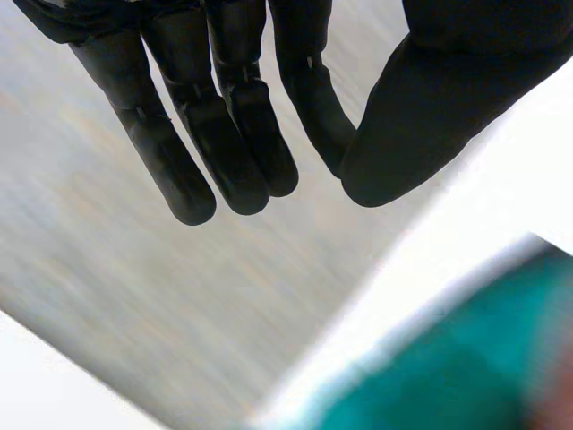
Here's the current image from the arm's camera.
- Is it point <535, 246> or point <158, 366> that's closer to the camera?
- point <535, 246>
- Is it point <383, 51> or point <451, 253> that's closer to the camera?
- point <451, 253>
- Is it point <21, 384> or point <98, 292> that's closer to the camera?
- point <21, 384>
